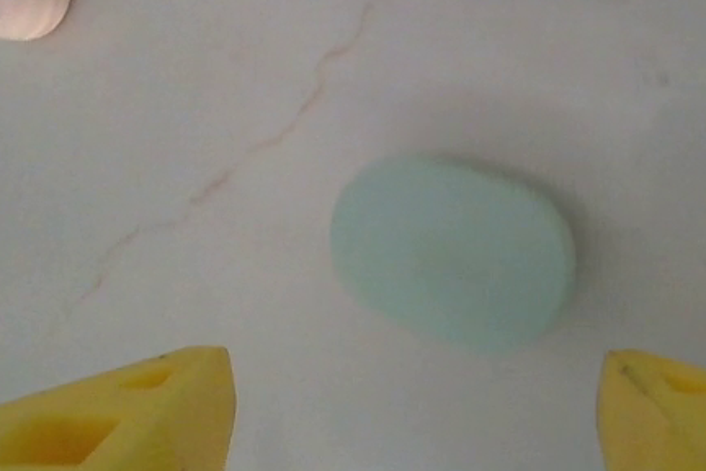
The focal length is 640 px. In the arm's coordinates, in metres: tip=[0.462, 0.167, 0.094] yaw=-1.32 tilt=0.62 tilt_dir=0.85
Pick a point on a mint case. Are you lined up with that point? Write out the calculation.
Mint case: pixel (451, 251)
Spot straight below the gripper: (503, 307)
Error right in the picture ≈ -0.011 m
Error up in the picture ≈ 0.012 m
Picture right, in the arm's axes = (cos(yaw), sin(yaw)) = (cos(-1.32), sin(-1.32)) = (0.248, -0.969)
Picture up, in the arm's axes = (-sin(yaw), cos(yaw)) = (0.969, 0.248)
Move = error right × picture right + error up × picture up = -0.011 × (0.248, -0.969) + 0.012 × (0.969, 0.248) = (0.009, 0.014) m
Target = tip + move = (0.462, 0.167) + (0.009, 0.014) = (0.471, 0.181) m
Length of the move = √(0.009² + 0.014²) = 0.017 m
Lined up (within 0.02 m)? 0.017 < 0.02, so yes
